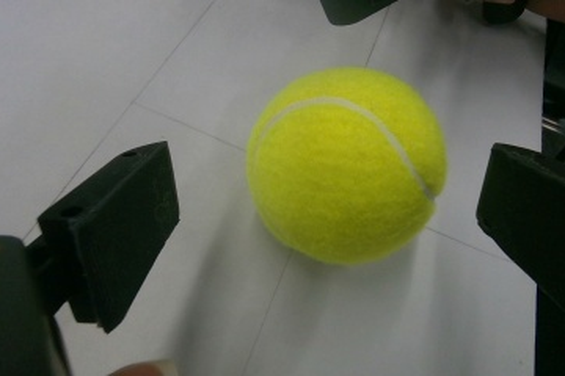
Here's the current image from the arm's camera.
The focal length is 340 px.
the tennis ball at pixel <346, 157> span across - 62 millimeters.
